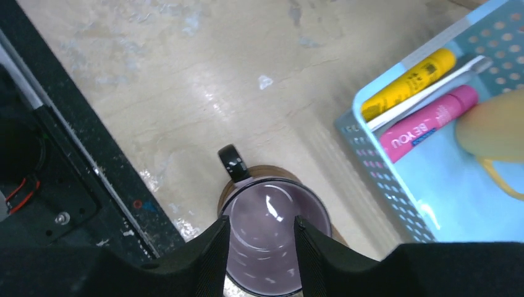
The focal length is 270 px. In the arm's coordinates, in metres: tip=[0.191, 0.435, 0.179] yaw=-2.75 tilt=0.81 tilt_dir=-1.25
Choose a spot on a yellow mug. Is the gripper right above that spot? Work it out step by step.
Yellow mug: at (490, 126)
Where the gripper would land: (253, 195)
Offset right in the picture ≈ 0.244 m
Offset up in the picture ≈ 0.069 m
Picture right, in the arm's axes = (cos(yaw), sin(yaw)) = (cos(-2.75), sin(-2.75)) = (-0.924, -0.382)
Picture up, in the arm's axes = (-sin(yaw), cos(yaw)) = (0.382, -0.924)
Move = offset right × picture right + offset up × picture up = 0.244 × (-0.924, -0.382) + 0.069 × (0.382, -0.924) = (-0.199, -0.157) m
Target = tip + move = (0.191, 0.435) + (-0.199, -0.157) = (-0.008, 0.278) m
Length of the move = √((-0.199)² + (-0.157)²) = 0.253 m
Lined up (within 0.02 m)? 0.253 ≥ 0.02, so no
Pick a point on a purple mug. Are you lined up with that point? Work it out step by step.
Purple mug: at (268, 199)
Where the gripper would land: (253, 195)
Offset right in the picture ≈ 0.016 m
Offset up in the picture ≈ -0.005 m
Picture right, in the arm's axes = (cos(yaw), sin(yaw)) = (cos(-2.75), sin(-2.75)) = (-0.924, -0.382)
Picture up, in the arm's axes = (-sin(yaw), cos(yaw)) = (0.382, -0.924)
Move = offset right × picture right + offset up × picture up = 0.016 × (-0.924, -0.382) + (-0.005) × (0.382, -0.924) = (-0.017, -0.001) m
Target = tip + move = (0.191, 0.435) + (-0.017, -0.001) = (0.174, 0.434) m
Length of the move = √((-0.017)² + (-0.001)²) = 0.017 m
Lined up (within 0.02 m)? 0.017 < 0.02, so yes
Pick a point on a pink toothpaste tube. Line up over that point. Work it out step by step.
Pink toothpaste tube: at (415, 128)
Where the gripper would land: (253, 195)
Offset right in the picture ≈ 0.186 m
Offset up in the picture ≈ 0.073 m
Picture right, in the arm's axes = (cos(yaw), sin(yaw)) = (cos(-2.75), sin(-2.75)) = (-0.924, -0.382)
Picture up, in the arm's axes = (-sin(yaw), cos(yaw)) = (0.382, -0.924)
Move = offset right × picture right + offset up × picture up = 0.186 × (-0.924, -0.382) + 0.073 × (0.382, -0.924) = (-0.144, -0.139) m
Target = tip + move = (0.191, 0.435) + (-0.144, -0.139) = (0.047, 0.296) m
Length of the move = √((-0.144)² + (-0.139)²) = 0.200 m
Lined up to begin with (within 0.02 m)? 0.200 ≥ 0.02, so no
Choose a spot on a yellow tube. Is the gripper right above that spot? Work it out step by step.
Yellow tube: at (437, 64)
Where the gripper would land: (253, 195)
Offset right in the picture ≈ 0.210 m
Offset up in the picture ≈ 0.144 m
Picture right, in the arm's axes = (cos(yaw), sin(yaw)) = (cos(-2.75), sin(-2.75)) = (-0.924, -0.382)
Picture up, in the arm's axes = (-sin(yaw), cos(yaw)) = (0.382, -0.924)
Move = offset right × picture right + offset up × picture up = 0.210 × (-0.924, -0.382) + 0.144 × (0.382, -0.924) = (-0.139, -0.213) m
Target = tip + move = (0.191, 0.435) + (-0.139, -0.213) = (0.052, 0.222) m
Length of the move = √((-0.139)² + (-0.213)²) = 0.254 m
Lined up (within 0.02 m)? 0.254 ≥ 0.02, so no
